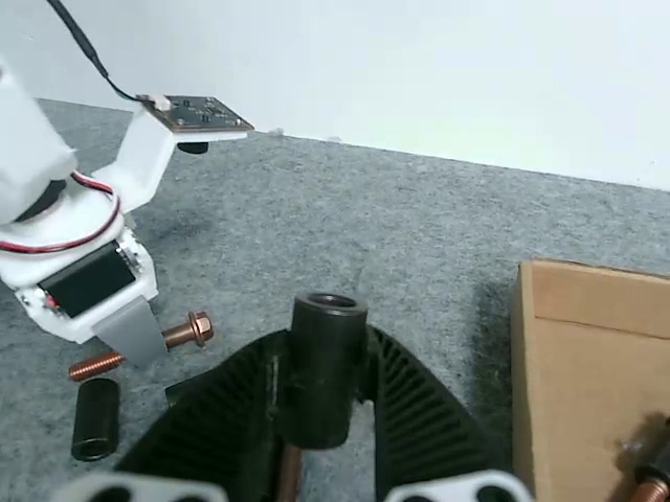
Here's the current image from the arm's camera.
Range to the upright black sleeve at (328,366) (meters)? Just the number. 0.116
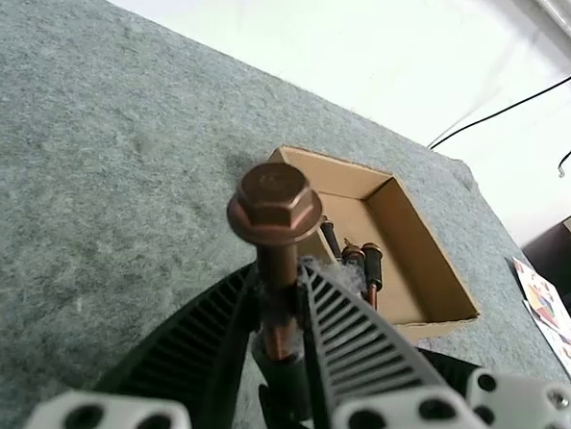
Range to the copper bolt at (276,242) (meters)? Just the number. 0.102
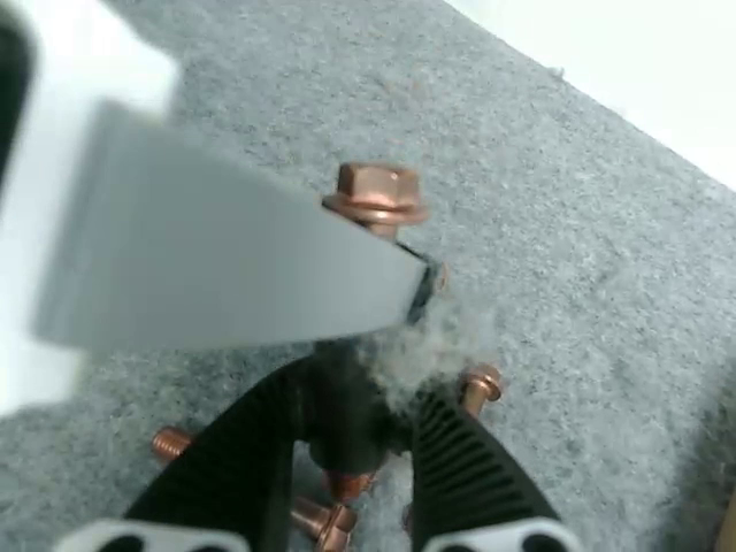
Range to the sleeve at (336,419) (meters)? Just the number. 0.113
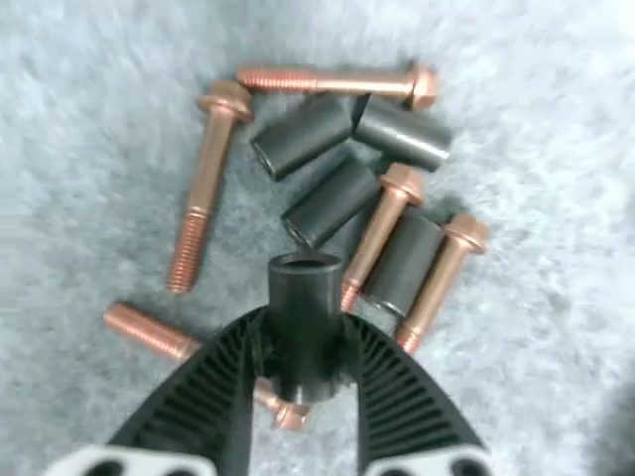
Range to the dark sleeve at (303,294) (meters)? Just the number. 0.114
